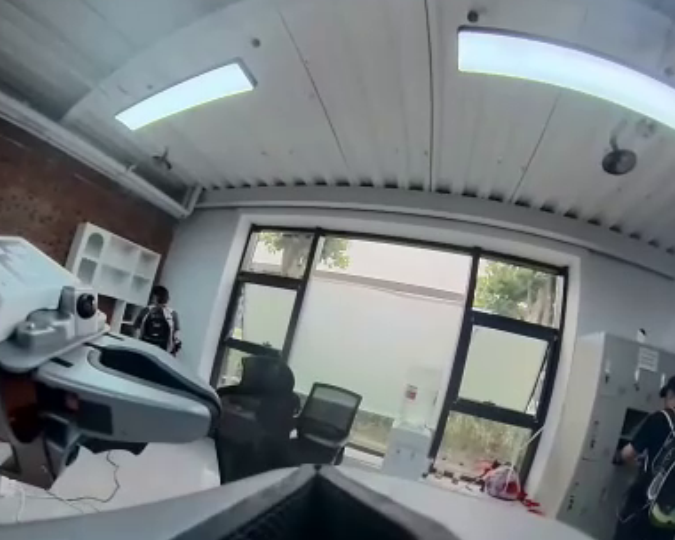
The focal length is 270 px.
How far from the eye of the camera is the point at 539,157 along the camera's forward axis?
5.665ft

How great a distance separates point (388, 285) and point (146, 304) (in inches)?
116.55

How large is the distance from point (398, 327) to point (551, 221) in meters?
1.761

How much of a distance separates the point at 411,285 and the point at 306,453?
6.278 feet

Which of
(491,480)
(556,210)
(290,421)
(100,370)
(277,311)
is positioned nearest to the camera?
(100,370)

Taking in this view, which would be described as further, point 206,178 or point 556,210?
point 206,178

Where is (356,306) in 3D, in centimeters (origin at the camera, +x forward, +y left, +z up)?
(284.5, -20.1, -38.2)

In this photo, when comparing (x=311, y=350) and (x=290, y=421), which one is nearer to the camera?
(x=290, y=421)

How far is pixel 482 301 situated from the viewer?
2.510 m

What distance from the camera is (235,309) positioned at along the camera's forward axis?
10.528 feet

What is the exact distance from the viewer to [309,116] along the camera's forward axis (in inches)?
80.44

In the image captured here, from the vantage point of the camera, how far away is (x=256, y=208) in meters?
3.224

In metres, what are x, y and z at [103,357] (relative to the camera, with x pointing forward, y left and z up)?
(0.138, 0.159, -0.052)

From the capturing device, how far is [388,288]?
2818 mm

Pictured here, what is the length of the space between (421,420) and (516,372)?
1170mm

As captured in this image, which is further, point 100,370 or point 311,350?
point 311,350

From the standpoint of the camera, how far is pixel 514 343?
90.28 inches

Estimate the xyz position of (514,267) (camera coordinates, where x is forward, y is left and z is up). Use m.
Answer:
(2.535, -1.795, 0.094)

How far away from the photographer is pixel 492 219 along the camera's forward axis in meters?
2.312

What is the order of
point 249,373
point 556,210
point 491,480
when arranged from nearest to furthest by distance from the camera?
point 249,373
point 491,480
point 556,210

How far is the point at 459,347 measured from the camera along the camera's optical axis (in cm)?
237.7

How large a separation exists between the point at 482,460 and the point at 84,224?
4657mm

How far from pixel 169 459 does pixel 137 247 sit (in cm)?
241.1
